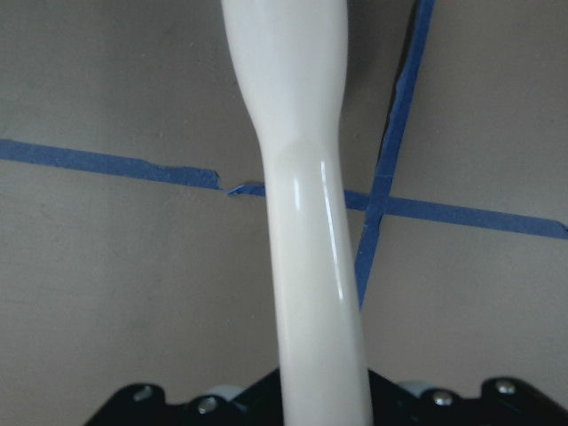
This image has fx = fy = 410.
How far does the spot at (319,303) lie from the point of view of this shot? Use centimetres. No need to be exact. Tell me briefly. The depth of the spot at (319,303) is 15 centimetres.
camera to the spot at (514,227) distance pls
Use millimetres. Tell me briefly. The distance between the lens and the spot at (514,227) is 223 millimetres.
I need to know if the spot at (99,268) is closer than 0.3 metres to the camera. yes
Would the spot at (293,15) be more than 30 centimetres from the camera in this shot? no
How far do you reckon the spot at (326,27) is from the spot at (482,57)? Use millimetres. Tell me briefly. As the crow flies, the spot at (326,27) to the spot at (482,57) is 83 millimetres.
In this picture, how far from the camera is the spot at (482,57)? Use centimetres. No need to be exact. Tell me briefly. The camera is separated from the spot at (482,57) by 19 centimetres.
